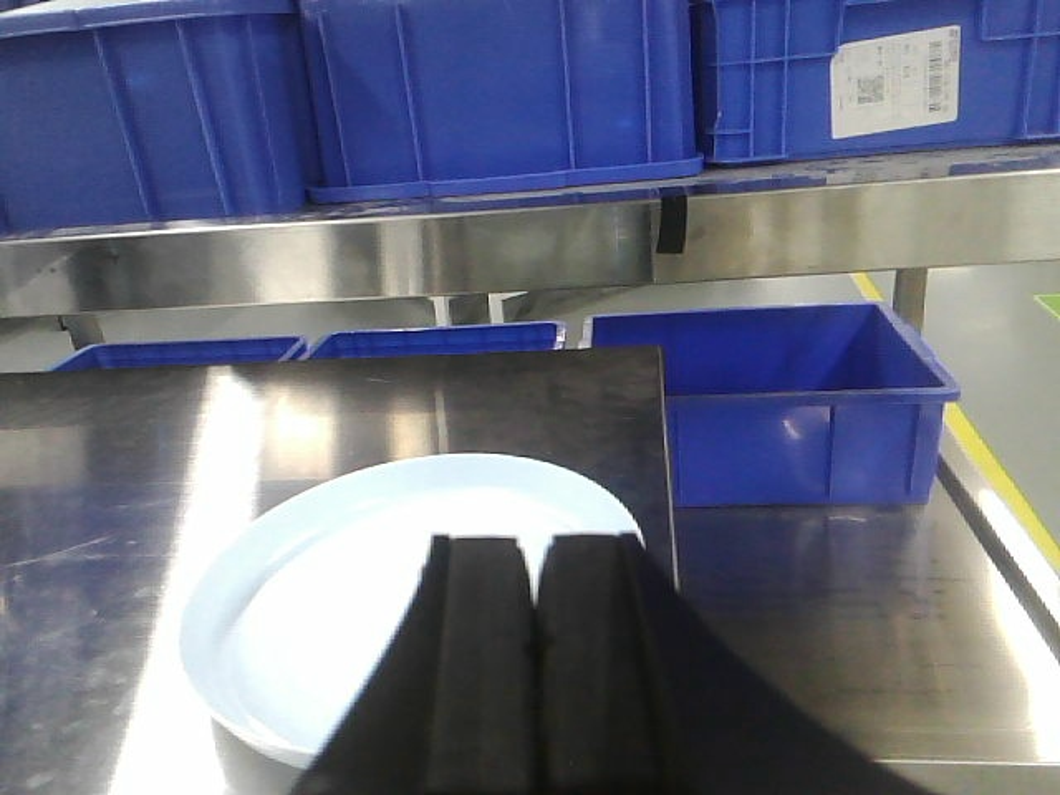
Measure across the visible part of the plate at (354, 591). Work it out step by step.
Real span ≈ 16.5 cm
Endpoints: (204, 696), (541, 462)
Apparent span = sqrt((541 - 204)^2 + (696 - 462)^2) = 410 px
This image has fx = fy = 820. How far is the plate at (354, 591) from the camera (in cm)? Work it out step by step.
Depth = focal length * real span / apparent span = 820 * 16.5 / 410 = 33.0 cm
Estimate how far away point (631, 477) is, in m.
0.393
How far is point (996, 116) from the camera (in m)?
0.663
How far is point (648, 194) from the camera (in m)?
0.535
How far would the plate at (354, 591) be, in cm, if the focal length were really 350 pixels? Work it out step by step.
Depth = focal length * real span / apparent span = 350 * 16.5 / 410 = 14.1 cm
